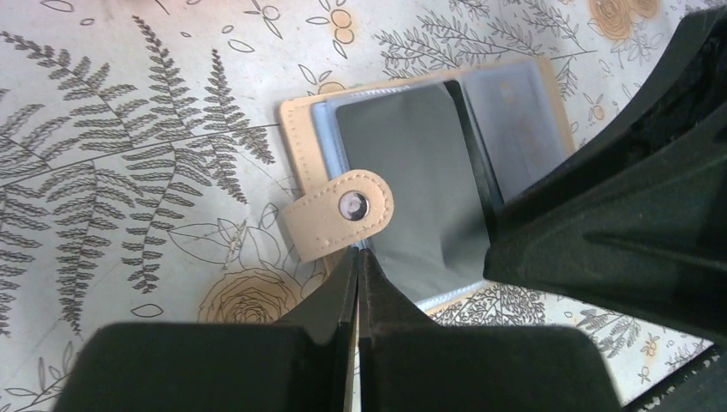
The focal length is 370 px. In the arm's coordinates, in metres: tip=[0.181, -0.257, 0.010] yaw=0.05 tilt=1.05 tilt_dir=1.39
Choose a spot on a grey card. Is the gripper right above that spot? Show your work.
Grey card: pixel (412, 172)
Going straight down, the gripper lands at: (353, 256)
Error right in the image ≈ 0.024 m
Error up in the image ≈ 0.037 m
Image right, in the arm's axes = (cos(yaw), sin(yaw)) = (cos(0.05), sin(0.05)) = (0.999, 0.050)
Image up, in the arm's axes = (-sin(yaw), cos(yaw)) = (-0.050, 0.999)
Move = error right · image right + error up · image up = 0.024 · (0.999, 0.050) + 0.037 · (-0.050, 0.999) = (0.022, 0.038) m
Target = tip + move = (0.181, -0.257) + (0.022, 0.038) = (0.203, -0.219) m
Length of the move = √(0.022² + 0.038²) = 0.044 m
Lined up (within 0.02 m)? 0.044 ≥ 0.02, so no
